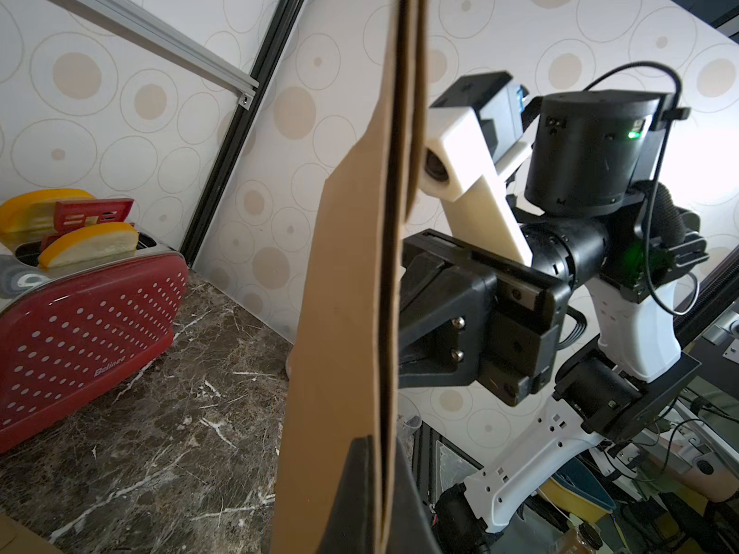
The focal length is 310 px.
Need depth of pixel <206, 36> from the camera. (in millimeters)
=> Around 556 mm.
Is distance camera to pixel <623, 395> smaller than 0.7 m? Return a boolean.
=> True
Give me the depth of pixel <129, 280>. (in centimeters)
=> Looks like 37.7 cm.
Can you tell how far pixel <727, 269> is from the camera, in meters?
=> It's roughly 0.588 m from the lens.
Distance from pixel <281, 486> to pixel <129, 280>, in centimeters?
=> 36.2 cm or so.
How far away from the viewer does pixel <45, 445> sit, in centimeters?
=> Around 36.3 cm.
